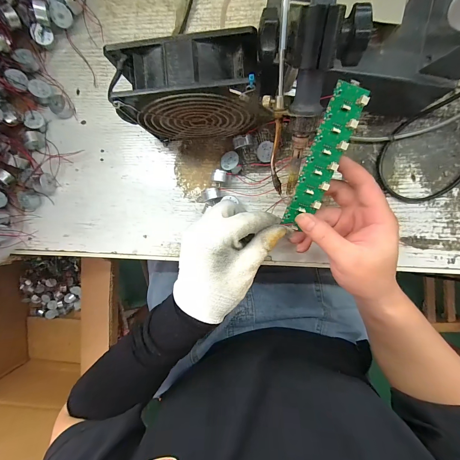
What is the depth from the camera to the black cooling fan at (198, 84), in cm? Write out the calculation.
Edge pixels: (108, 96), (255, 77)
Real size across the line of sight ≈ 14.7 cm
Apparent size = √((255 - 108)² + (96 - 77)²) = 148 px
Focal length ≈ 240 px
Distance from the camera = focal length · real size / apparent size = 240 · 14.7 / 148 = 23.8 cm
